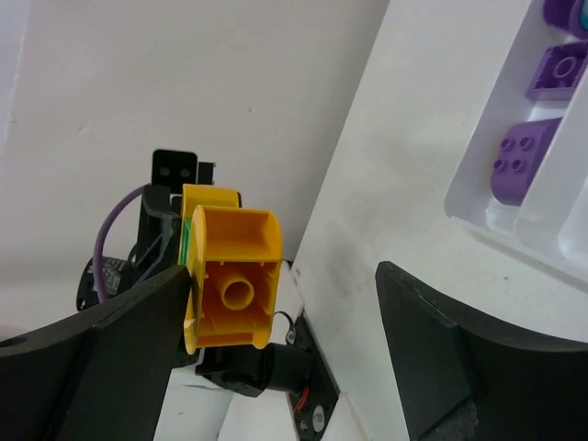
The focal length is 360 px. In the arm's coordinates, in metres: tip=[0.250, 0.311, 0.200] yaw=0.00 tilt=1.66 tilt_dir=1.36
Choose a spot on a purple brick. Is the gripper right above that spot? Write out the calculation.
Purple brick: at (525, 142)
Going straight down, the gripper lands at: (282, 269)
Gap right in the picture ≈ 0.066 m
Gap up in the picture ≈ 0.122 m
Picture right, in the arm's axes = (cos(yaw), sin(yaw)) = (cos(0.00), sin(0.00)) = (1.000, 0.000)
Picture up, in the arm's axes = (-sin(yaw), cos(yaw)) = (0.000, 1.000)
Move = gap right * picture right + gap up * picture up = 0.066 * (1.000, 0.000) + 0.122 * (0.000, 1.000) = (0.066, 0.122) m
Target = tip + move = (0.250, 0.311) + (0.066, 0.122) = (0.316, 0.433) m
Length of the move = sqrt(0.066^2 + 0.122^2) = 0.139 m
Lined up (within 0.02 m)? 0.139 >= 0.02, so no
